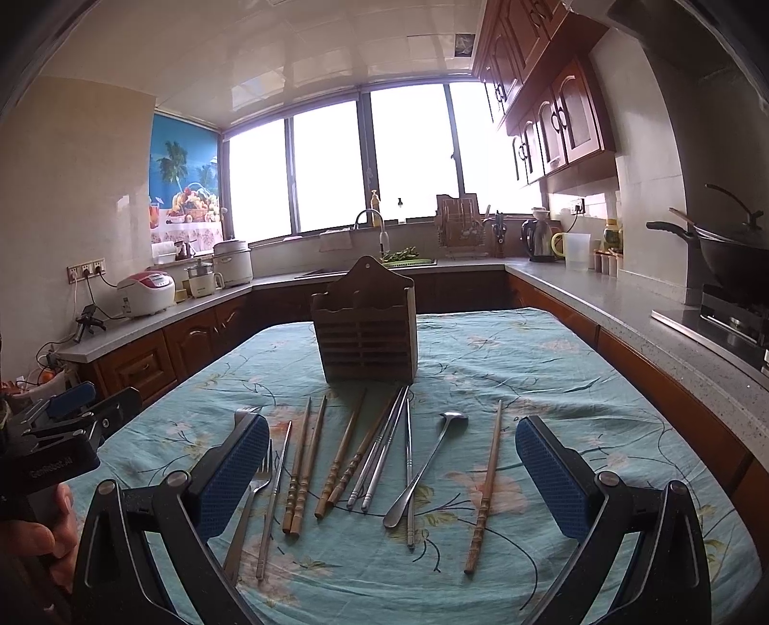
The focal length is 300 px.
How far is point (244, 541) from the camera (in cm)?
17.7
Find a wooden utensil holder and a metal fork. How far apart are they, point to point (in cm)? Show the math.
Wooden utensil holder: pixel (364, 319), depth ≈ 42.2 cm
Metal fork: pixel (265, 478), depth ≈ 25.6 cm
Difference across the image ≈ 18.9 cm
Depth difference = 42.2 - 25.6 = 16.6 cm
Straight-line distance = √(difference across the image² + depth difference²) = √(18.9² + 16.6²) = 25.2 cm
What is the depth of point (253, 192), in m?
2.19
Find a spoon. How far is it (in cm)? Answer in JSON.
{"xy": [393, 515], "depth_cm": 21.0}
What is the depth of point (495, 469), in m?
0.24
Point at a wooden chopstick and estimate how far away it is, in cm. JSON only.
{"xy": [321, 506], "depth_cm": 21.9}
